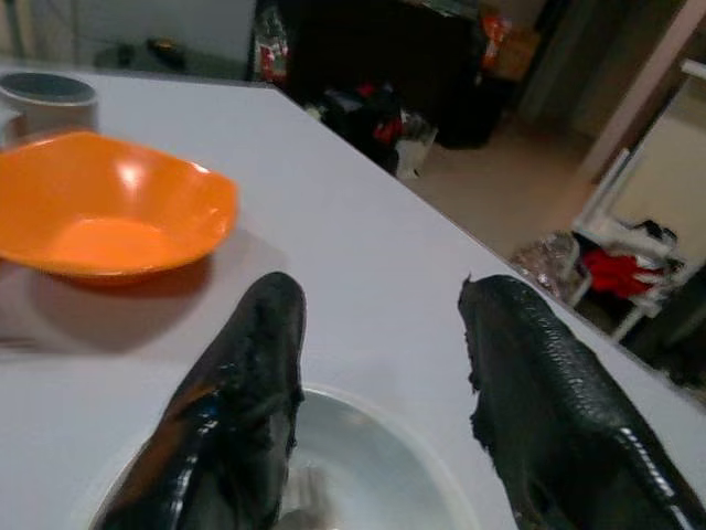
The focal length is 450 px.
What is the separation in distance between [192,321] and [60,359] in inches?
3.28

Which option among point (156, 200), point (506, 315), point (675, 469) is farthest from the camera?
point (156, 200)

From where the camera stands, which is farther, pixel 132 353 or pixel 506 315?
pixel 132 353

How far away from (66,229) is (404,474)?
0.32m

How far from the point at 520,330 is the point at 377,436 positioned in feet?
0.56

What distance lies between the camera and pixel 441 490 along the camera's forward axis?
0.707 ft

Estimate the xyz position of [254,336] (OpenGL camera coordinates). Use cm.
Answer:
(-1.5, -1.2, -7.0)

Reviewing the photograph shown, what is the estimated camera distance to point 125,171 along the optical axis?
38.6 cm

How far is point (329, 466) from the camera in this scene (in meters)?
0.23

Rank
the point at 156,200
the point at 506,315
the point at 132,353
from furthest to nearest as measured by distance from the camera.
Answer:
the point at 156,200 > the point at 132,353 > the point at 506,315

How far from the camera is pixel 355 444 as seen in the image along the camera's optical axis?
0.23m

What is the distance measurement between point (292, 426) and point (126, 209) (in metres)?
0.35

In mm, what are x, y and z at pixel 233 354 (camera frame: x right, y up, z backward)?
(-18, -14, -66)

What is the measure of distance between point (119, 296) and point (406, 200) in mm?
398

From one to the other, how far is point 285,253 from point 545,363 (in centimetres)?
37.4

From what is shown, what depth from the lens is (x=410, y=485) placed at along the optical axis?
0.22 meters

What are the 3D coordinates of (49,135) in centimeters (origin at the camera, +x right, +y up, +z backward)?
(-26.9, 11.3, -39.8)

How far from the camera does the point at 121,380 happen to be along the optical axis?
0.28m

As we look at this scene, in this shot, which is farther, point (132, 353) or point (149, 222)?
point (149, 222)

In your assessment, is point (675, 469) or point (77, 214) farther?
point (77, 214)

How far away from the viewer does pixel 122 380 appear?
0.28 meters

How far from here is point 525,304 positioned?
0.254ft

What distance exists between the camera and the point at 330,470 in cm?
22.7
